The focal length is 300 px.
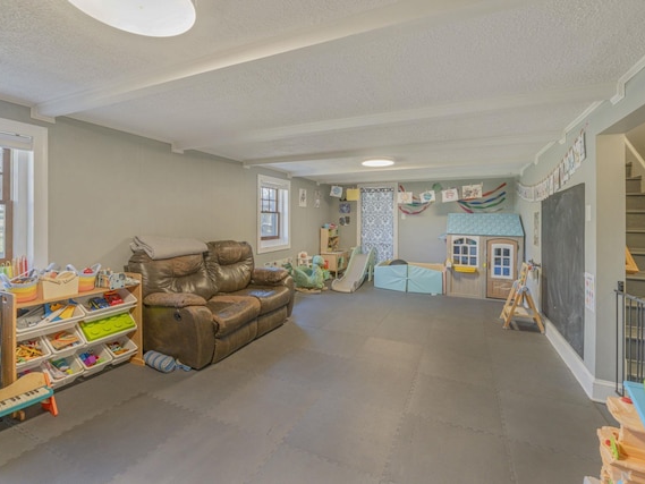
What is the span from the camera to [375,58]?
1772 millimetres

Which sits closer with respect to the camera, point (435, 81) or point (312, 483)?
point (312, 483)

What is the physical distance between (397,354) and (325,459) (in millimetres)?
1610

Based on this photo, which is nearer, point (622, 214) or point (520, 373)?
point (622, 214)

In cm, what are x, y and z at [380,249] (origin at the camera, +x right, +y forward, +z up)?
(146, 743, -20)

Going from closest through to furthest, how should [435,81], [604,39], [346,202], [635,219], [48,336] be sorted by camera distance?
[604,39]
[435,81]
[48,336]
[635,219]
[346,202]

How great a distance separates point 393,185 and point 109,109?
572 cm

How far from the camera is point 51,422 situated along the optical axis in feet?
6.90

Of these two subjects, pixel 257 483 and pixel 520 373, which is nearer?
pixel 257 483

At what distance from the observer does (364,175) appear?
6149mm

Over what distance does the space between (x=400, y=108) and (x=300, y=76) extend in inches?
38.2

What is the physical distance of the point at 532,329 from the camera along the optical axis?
12.8 ft

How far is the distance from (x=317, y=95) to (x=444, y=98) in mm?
993

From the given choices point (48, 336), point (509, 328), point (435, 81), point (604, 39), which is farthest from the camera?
point (509, 328)

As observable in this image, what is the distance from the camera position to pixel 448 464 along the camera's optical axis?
171 centimetres

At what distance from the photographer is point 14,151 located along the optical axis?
264 cm

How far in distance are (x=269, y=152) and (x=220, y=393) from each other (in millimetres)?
3154

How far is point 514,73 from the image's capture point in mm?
1913

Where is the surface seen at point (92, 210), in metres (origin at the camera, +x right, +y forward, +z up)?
(-2.32, 3.07, 0.32)

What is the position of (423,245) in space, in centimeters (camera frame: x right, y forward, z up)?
(236, 690, -8)

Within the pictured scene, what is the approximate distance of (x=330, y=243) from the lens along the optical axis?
756cm

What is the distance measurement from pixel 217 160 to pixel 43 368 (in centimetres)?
314

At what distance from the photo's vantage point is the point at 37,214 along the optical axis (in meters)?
2.68
